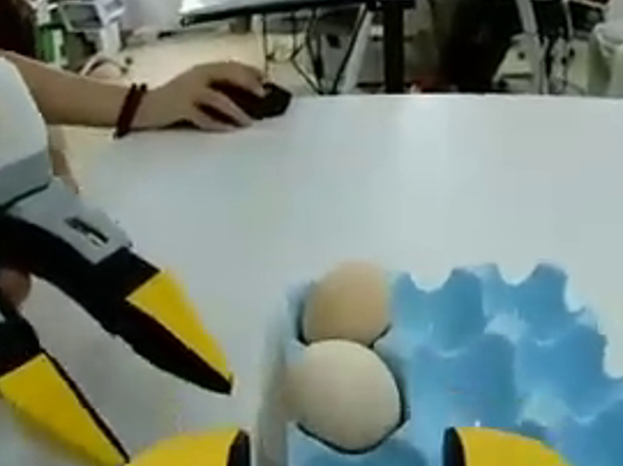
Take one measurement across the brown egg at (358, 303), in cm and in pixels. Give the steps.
True span ≈ 3.7 cm
Edges: (308, 302), (389, 305)
Span in the image = √((389 - 308)² + (305 - 302)²) = 81 px
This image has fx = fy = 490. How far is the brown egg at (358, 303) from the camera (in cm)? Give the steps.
Depth = focal length · true span / span in the image = 490 · 3.7 / 81 = 22.4 cm
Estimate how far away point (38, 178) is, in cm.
18.6
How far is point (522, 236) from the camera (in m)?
0.324
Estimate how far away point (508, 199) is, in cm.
36.5
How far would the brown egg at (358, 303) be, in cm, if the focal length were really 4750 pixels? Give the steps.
Depth = focal length · true span / span in the image = 4750 · 3.7 / 81 = 217.0 cm
